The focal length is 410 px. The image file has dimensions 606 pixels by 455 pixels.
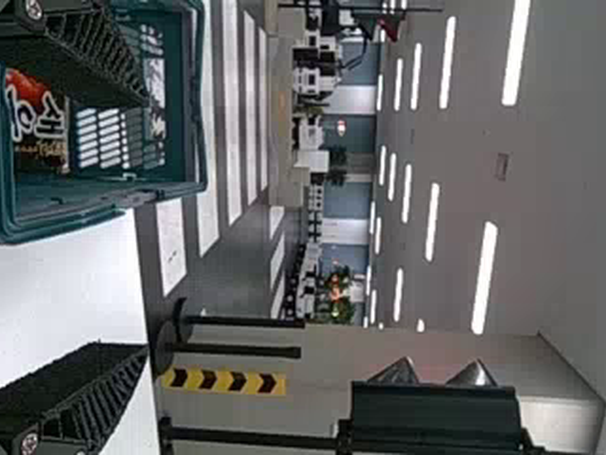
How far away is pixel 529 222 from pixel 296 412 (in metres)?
2.413

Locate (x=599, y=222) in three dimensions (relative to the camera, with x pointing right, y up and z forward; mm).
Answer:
(1821, 29, 2511)

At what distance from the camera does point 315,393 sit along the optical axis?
2.537 m

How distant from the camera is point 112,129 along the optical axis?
460 mm

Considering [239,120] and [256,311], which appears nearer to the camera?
[239,120]

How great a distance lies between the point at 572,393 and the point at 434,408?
128.5 cm

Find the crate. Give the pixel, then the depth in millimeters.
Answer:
(93, 222), 250 millimeters

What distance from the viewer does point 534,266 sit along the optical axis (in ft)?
10.776

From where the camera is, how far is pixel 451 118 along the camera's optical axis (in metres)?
5.746

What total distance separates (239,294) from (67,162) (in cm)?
451.8

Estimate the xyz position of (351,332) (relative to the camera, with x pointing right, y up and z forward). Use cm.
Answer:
(37.3, -81.5, 318.5)

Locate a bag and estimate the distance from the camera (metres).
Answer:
[36, 122], 0.380 metres

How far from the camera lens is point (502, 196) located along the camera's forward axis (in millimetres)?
3929

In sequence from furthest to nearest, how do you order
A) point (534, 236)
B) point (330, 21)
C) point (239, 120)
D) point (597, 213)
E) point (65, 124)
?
point (330, 21) > point (239, 120) > point (534, 236) > point (597, 213) > point (65, 124)

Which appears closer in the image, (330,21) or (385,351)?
(385,351)

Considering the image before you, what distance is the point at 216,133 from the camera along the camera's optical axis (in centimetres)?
365.5

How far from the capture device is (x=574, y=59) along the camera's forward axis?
9.299 feet

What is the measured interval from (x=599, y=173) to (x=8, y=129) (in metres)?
3.078

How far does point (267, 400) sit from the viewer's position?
2.580 metres
